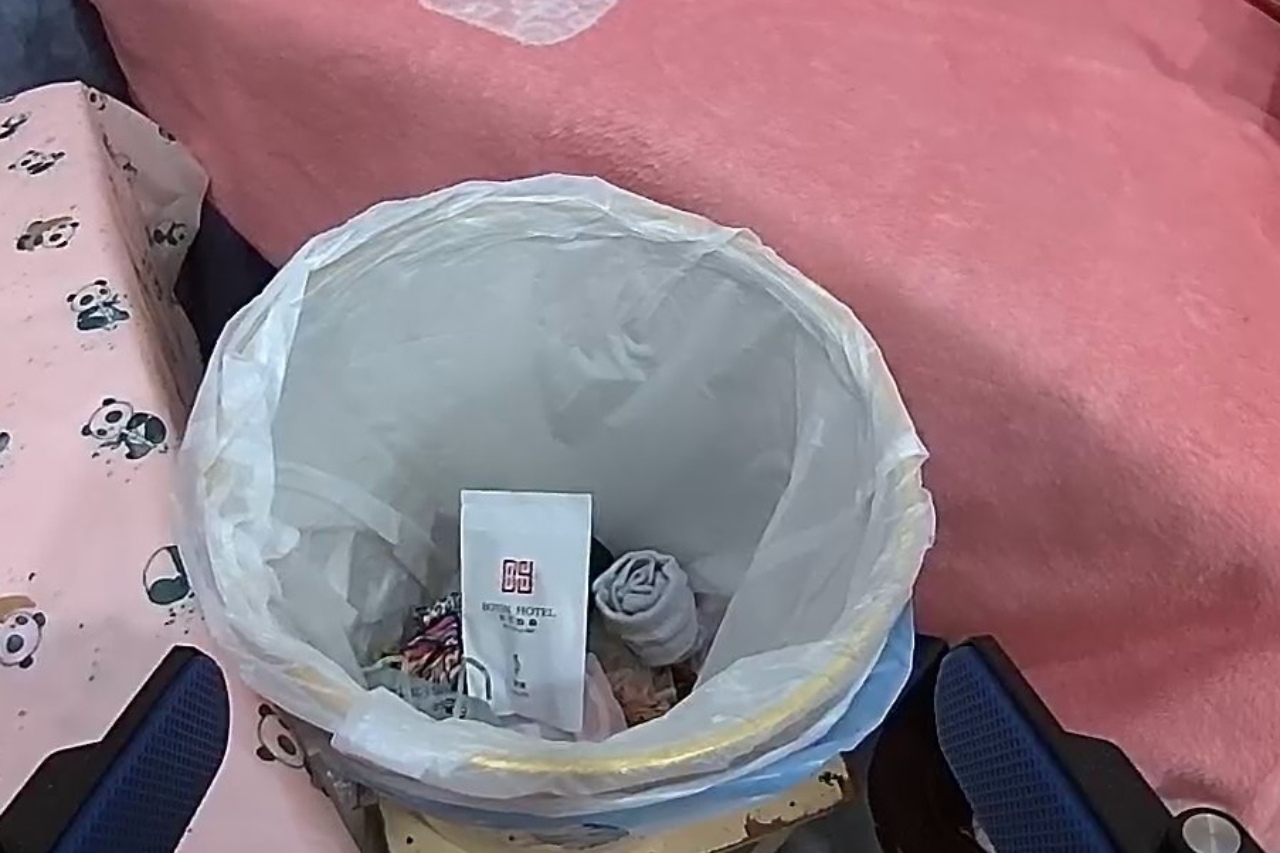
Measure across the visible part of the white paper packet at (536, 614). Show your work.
Real size ~ 6.2 cm
Endpoints: (461, 612), (589, 616)
Size in pixels = sqrt((589 - 461)**2 + (616 - 612)**2) = 128 px
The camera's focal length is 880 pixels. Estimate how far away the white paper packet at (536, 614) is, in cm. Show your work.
Depth = focal length * real size / size in pixels = 880 * 6.2 / 128 = 42.6 cm
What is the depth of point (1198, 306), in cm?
32.1
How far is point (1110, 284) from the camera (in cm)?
32.7
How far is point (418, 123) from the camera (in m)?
0.447
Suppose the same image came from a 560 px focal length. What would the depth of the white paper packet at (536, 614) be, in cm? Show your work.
Depth = focal length * real size / size in pixels = 560 * 6.2 / 128 = 27.1 cm
